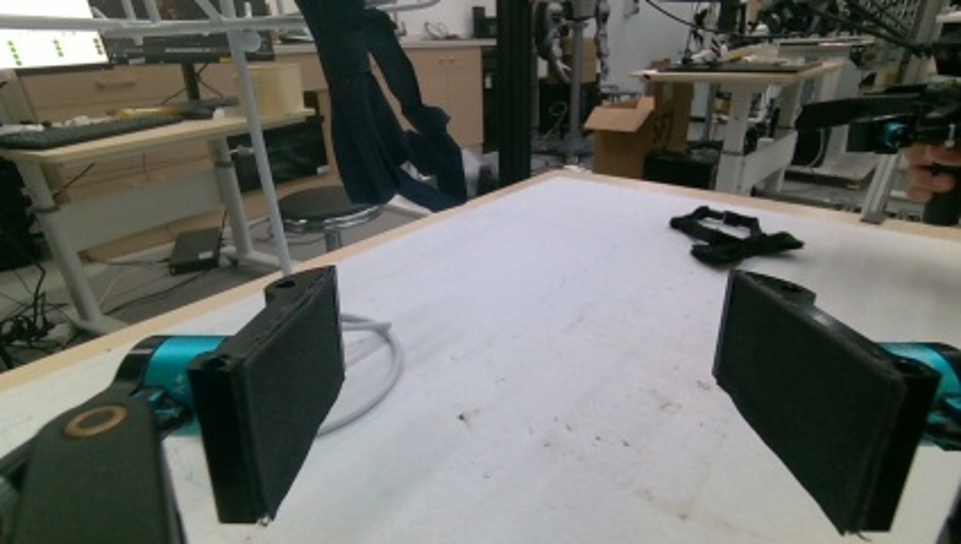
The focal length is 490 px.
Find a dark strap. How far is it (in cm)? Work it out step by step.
Pixel: (726, 250)
Edges: (674, 228), (785, 251)
Apparent size = √((785 - 674)² + (251 - 228)²) = 113 px
Real size ≈ 10.6 cm
Distance = focal length × real size / apparent size = 490 × 10.6 / 113 = 46.0 cm
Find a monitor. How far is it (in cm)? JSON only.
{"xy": [37, 51], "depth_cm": 128.6}
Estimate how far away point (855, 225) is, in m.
0.530
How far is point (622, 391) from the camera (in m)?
0.294
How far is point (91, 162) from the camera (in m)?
1.117
